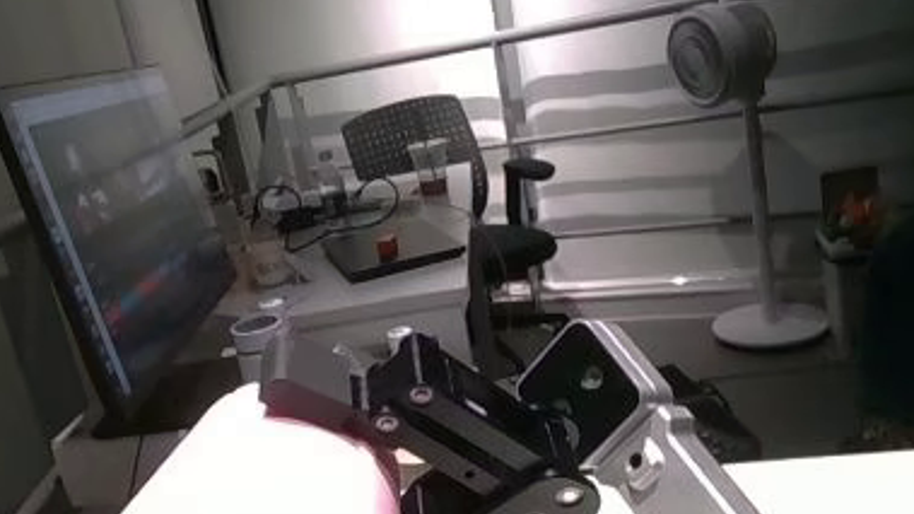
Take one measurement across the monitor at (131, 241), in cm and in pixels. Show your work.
Actual size ≈ 35.3 cm
Endpoints: (68, 81), (176, 352)
Size in pixels = sqrt((176 - 68)^2 + (352 - 81)^2) = 292 px
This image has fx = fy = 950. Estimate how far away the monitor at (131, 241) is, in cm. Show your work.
Distance from the camera = focal length * actual size / size in pixels = 950 * 35.3 / 292 = 114.8 cm
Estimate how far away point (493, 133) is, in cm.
317.8
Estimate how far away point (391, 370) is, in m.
0.20
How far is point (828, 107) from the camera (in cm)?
286.7
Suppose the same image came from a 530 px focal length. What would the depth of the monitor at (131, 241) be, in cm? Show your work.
Distance from the camera = focal length * actual size / size in pixels = 530 * 35.3 / 292 = 64.1 cm
